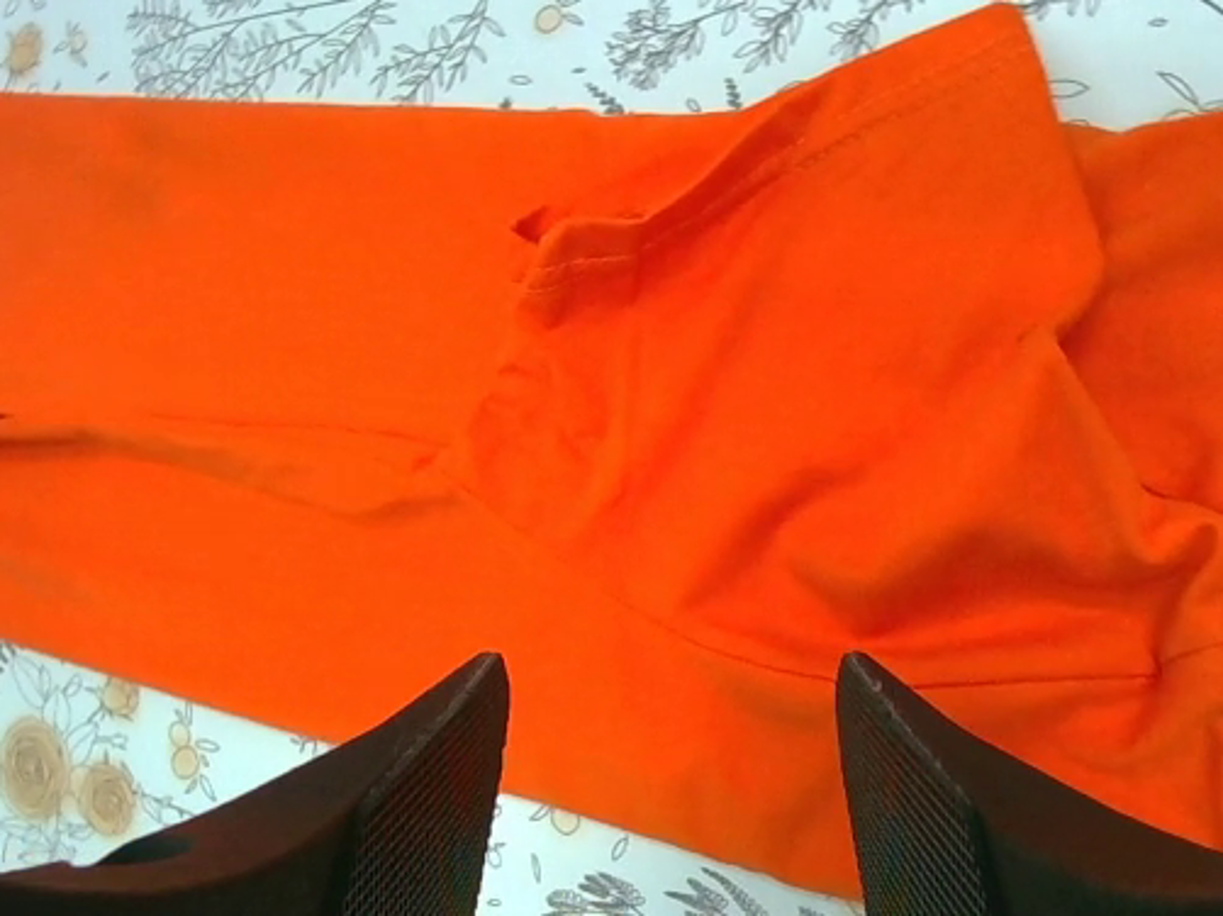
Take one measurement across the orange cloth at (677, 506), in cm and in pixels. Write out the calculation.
True span: about 19.8 cm
Endpoints: (677, 118), (677, 841)
Span in pixels = 841 - 118 = 723 px
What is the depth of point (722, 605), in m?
0.245
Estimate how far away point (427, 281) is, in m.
0.289
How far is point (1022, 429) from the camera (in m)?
0.192
